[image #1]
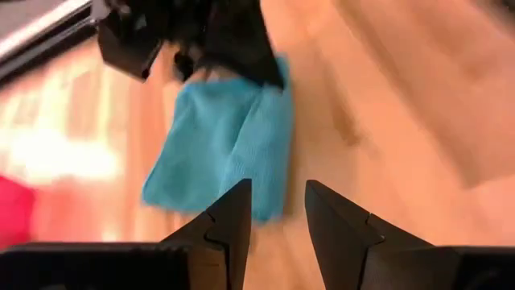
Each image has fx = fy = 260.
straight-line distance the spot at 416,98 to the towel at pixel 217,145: 17.3 centimetres
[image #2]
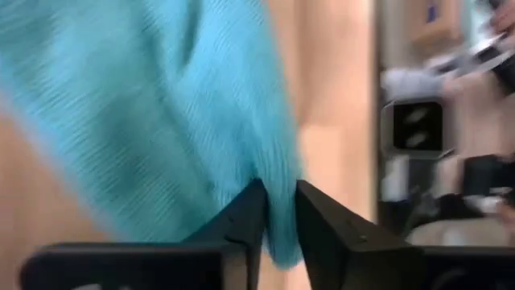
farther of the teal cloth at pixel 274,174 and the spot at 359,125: The spot at 359,125
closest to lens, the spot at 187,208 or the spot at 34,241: The spot at 34,241
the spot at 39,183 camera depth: 7.9 centimetres
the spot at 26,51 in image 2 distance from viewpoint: 7.9 centimetres
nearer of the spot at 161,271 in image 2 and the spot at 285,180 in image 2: The spot at 161,271 in image 2
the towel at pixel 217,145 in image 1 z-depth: 24.0 centimetres
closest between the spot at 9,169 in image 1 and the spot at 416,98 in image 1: The spot at 416,98 in image 1
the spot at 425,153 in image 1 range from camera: 19.0 centimetres
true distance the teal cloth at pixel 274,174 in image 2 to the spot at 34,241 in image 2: 8.0 centimetres
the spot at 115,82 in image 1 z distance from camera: 36.4 centimetres
